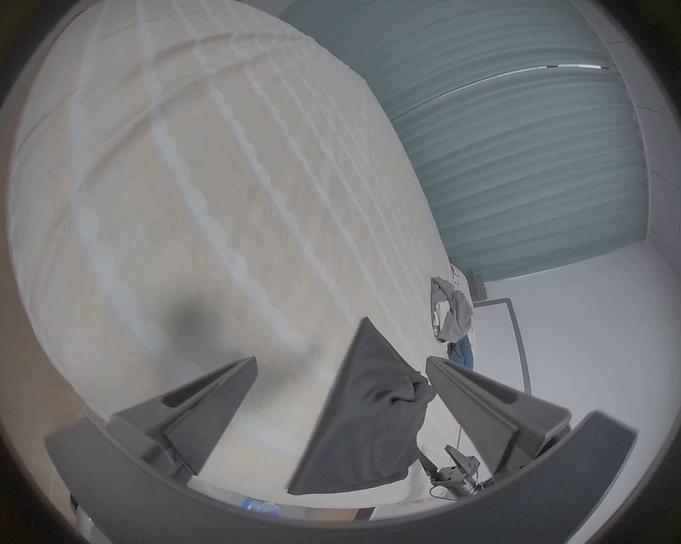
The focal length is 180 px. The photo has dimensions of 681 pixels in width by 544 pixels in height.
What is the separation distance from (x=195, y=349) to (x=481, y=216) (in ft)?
5.943

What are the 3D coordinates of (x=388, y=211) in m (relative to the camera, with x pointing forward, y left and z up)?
(0.418, -0.119, 0.144)

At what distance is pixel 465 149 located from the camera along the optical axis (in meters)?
1.037

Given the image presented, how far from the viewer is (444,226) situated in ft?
4.790

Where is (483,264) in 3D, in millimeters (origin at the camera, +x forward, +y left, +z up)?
(1519, -1414, 76)

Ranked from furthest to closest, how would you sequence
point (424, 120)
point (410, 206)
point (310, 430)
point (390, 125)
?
point (424, 120), point (390, 125), point (410, 206), point (310, 430)

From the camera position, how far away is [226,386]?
6.3 cm

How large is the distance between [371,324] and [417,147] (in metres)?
1.495

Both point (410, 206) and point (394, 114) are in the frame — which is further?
point (394, 114)

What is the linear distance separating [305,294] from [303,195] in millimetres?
116

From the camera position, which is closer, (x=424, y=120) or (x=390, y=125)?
(x=390, y=125)

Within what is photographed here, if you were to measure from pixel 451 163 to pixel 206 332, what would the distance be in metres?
1.654

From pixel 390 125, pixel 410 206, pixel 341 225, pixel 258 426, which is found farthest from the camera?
pixel 390 125

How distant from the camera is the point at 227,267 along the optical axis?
0.125 m

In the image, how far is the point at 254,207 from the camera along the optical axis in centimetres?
15.3

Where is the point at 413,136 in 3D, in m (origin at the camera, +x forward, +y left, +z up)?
(1.134, -0.565, 1.031)

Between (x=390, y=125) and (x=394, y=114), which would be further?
(x=394, y=114)

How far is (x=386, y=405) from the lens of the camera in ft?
0.717

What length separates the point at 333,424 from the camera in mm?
148

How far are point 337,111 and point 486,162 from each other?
54.12 inches

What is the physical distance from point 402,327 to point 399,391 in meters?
0.127

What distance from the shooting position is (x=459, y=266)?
1.649 metres

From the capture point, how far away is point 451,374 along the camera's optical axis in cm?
6.9
